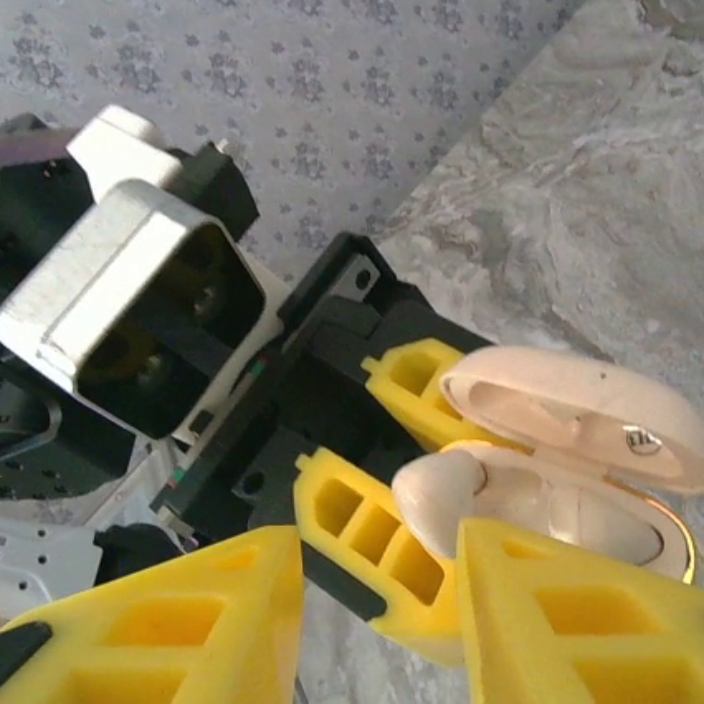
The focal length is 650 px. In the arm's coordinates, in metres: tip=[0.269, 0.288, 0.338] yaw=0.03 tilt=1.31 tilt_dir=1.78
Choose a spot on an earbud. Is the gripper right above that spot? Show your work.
Earbud: at (440, 493)
Spot straight below the gripper: below the picture
Gap right in the picture ≈ 0.002 m
Gap up in the picture ≈ 0.017 m
Picture right, in the arm's axes = (cos(yaw), sin(yaw)) = (cos(0.03), sin(0.03)) = (1.000, 0.030)
Picture up, in the arm's axes = (-sin(yaw), cos(yaw)) = (-0.030, 1.000)
Move = gap right × picture right + gap up × picture up = 0.002 × (1.000, 0.030) + 0.017 × (-0.030, 1.000) = (0.001, 0.017) m
New position = tip + move = (0.269, 0.288) + (0.001, 0.017) = (0.270, 0.305) m
Length of the move = √(0.001² + 0.017²) = 0.017 m
Lined up (within 0.02 m)? 0.017 < 0.02, so yes
